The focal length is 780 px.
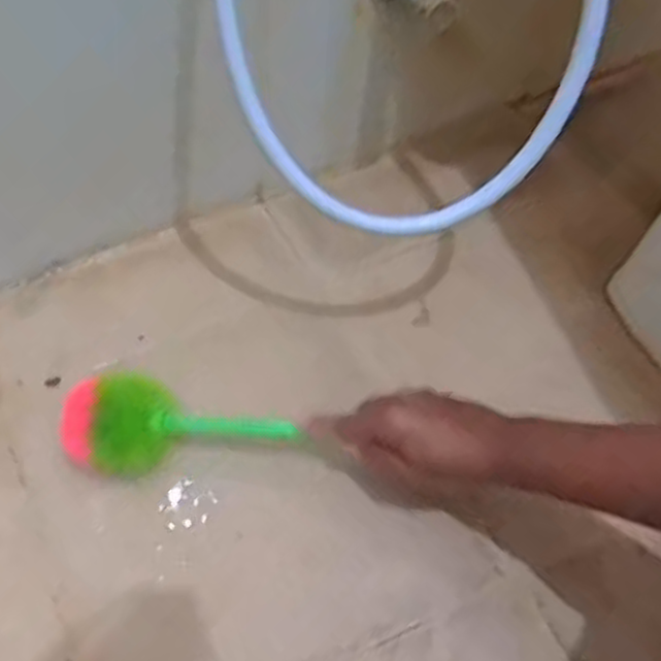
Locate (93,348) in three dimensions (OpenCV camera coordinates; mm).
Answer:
(-203, 15, 647)

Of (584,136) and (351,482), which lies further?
(584,136)

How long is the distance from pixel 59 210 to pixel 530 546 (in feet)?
1.502

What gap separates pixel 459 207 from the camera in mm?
563

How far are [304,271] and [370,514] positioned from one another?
0.790 ft

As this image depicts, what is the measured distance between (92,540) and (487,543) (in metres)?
0.289

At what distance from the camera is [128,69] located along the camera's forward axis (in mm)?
601

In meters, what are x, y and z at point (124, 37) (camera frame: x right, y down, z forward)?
(-0.156, -0.220, 0.591)

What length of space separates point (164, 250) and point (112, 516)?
0.268 m

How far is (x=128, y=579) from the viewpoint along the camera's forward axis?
0.531 meters

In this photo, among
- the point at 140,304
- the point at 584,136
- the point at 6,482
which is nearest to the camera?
the point at 6,482

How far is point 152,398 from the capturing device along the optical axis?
56.7cm

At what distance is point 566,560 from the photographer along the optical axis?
0.572 meters

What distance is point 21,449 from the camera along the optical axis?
1.930 feet

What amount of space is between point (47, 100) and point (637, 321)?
51.4 cm

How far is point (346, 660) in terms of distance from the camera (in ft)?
1.710

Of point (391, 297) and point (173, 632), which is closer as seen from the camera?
point (173, 632)

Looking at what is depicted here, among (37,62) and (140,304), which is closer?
(37,62)

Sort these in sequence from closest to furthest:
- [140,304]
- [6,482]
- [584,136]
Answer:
[6,482]
[140,304]
[584,136]

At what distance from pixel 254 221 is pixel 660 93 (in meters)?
0.390

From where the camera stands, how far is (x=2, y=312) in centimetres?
65.9

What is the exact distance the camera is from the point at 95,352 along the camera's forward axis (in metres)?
0.646

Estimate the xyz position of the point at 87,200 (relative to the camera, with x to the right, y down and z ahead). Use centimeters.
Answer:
(-20.3, -10.8, 63.7)
